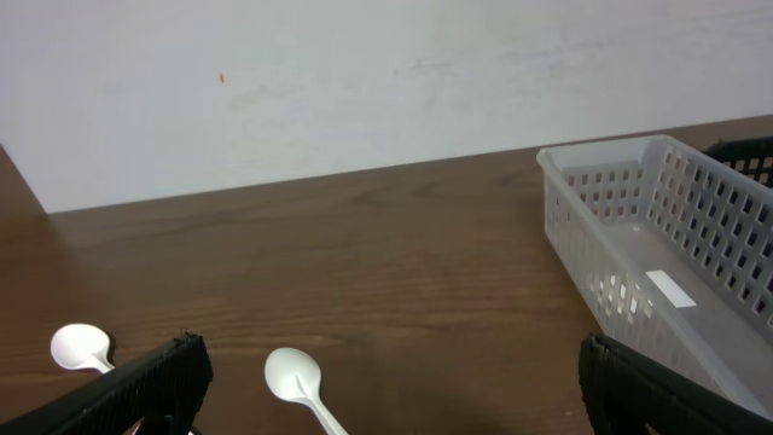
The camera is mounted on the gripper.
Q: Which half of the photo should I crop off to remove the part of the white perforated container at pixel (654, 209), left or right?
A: right
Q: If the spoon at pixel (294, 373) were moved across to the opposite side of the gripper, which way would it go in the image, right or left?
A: right
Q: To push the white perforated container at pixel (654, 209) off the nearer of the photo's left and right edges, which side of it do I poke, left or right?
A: left
